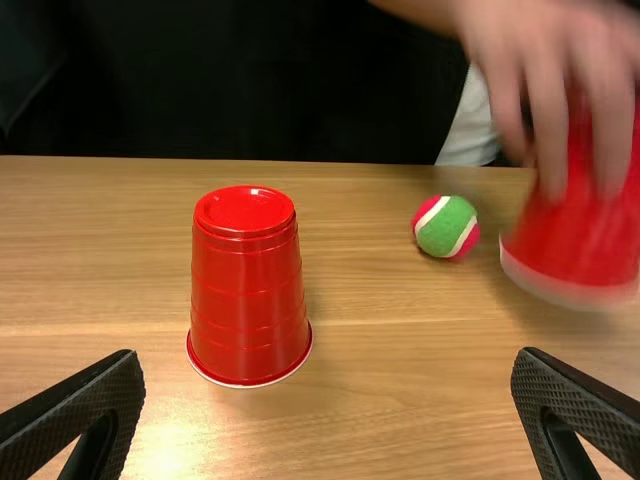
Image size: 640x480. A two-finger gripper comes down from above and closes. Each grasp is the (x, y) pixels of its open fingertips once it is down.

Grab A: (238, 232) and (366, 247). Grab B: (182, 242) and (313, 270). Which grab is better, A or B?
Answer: B

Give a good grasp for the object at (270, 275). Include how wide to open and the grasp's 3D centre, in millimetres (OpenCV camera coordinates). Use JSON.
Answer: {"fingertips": [[173, 259], [315, 254]], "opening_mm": 88, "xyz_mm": [-48, 12, 247]}

